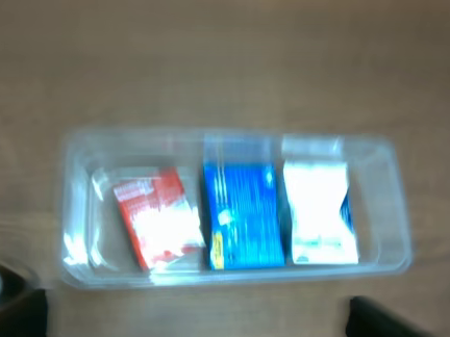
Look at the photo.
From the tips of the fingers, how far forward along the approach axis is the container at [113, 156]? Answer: 296 millimetres.
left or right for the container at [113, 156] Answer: Left.
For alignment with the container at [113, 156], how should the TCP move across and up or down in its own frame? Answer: Left 96 millimetres, down 67 millimetres.
